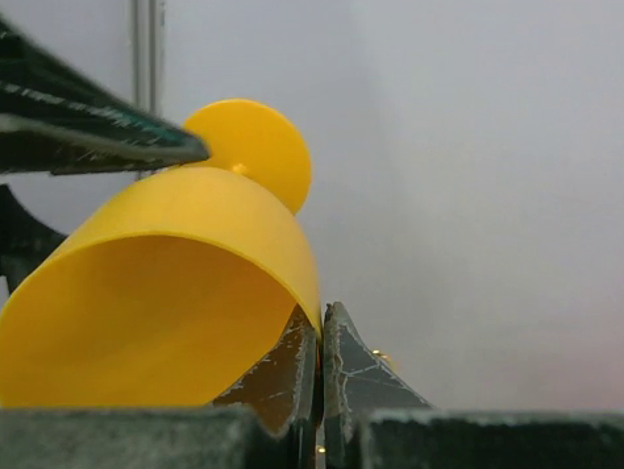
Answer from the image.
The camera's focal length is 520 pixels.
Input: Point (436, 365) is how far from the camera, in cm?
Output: 56.3 centimeters
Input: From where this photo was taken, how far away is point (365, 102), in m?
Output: 0.522 meters
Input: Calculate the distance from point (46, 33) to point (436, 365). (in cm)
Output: 59.8 centimeters
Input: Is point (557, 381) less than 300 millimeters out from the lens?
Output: No
